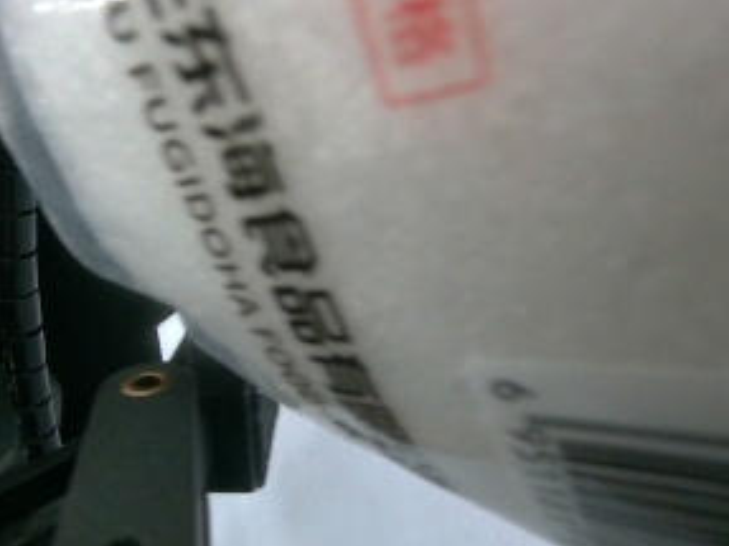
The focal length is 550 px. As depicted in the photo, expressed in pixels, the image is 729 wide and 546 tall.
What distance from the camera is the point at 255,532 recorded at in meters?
0.228

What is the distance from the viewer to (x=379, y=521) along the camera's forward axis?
205mm

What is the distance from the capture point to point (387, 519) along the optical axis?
204 mm

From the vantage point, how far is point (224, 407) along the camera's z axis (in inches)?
3.28

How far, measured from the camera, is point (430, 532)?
0.637 feet

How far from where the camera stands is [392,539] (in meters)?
0.199

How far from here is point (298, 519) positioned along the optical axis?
0.222 metres

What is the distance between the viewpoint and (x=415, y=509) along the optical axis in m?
0.203
